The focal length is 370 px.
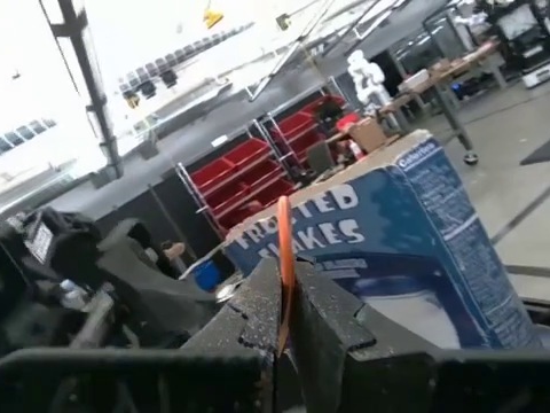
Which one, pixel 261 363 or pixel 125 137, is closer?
pixel 261 363

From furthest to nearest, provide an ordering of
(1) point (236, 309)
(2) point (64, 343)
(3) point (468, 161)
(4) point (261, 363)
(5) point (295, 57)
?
(5) point (295, 57) → (3) point (468, 161) → (2) point (64, 343) → (1) point (236, 309) → (4) point (261, 363)

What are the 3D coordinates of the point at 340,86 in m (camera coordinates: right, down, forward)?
(0.800, -1.473, 4.650)

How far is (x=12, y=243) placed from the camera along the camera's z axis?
183 mm

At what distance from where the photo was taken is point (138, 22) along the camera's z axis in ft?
10.190

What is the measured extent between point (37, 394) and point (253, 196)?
3859 mm

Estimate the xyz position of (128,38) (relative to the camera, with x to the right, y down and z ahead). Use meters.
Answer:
(-1.305, -1.500, 3.206)

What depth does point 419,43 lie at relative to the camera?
4910 mm

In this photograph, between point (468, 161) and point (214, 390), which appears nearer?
point (214, 390)

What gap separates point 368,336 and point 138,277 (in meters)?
0.165

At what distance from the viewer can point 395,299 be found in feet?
0.856

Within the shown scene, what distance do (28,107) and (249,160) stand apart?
2163 millimetres

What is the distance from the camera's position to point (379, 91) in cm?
333.0

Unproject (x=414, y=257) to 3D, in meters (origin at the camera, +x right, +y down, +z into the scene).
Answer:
(0.085, 0.031, 0.236)

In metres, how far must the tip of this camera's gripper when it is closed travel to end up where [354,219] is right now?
0.147

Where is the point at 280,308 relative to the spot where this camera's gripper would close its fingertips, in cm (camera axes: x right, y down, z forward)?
(0.0, 0.2, -3.3)

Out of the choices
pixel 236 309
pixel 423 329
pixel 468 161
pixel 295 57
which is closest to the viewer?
pixel 236 309

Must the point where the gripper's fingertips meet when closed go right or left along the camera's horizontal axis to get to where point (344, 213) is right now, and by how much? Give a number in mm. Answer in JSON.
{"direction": "right", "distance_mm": 44}

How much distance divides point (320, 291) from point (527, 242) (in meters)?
2.448

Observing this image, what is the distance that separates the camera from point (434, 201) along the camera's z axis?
0.725 ft

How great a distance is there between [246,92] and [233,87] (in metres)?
0.172

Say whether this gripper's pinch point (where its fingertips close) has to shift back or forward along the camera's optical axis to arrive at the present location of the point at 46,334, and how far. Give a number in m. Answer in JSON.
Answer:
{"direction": "forward", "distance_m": 0.069}

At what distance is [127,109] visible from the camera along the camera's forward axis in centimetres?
394.5

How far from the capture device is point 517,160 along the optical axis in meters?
3.152

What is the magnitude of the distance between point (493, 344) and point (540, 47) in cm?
552.1

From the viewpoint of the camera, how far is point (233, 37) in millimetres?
4305

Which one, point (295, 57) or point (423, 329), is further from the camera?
point (295, 57)
